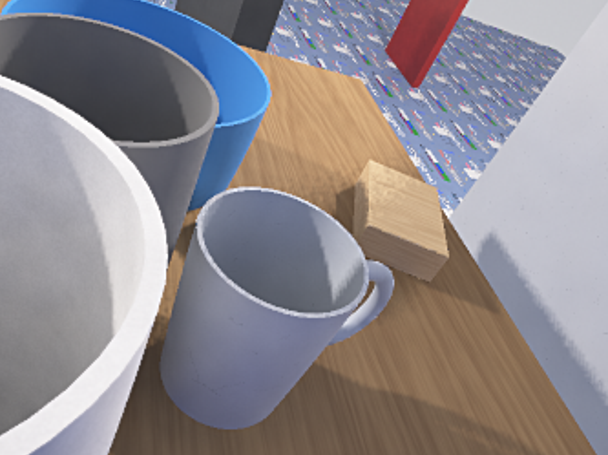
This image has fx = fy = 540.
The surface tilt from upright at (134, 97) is 0 deg.
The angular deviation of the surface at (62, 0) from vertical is 2 deg.
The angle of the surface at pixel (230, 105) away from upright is 5 deg.
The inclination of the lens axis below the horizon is 35 deg.
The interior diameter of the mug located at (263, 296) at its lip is 75mm.
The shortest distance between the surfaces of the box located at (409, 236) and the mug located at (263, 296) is 105mm.
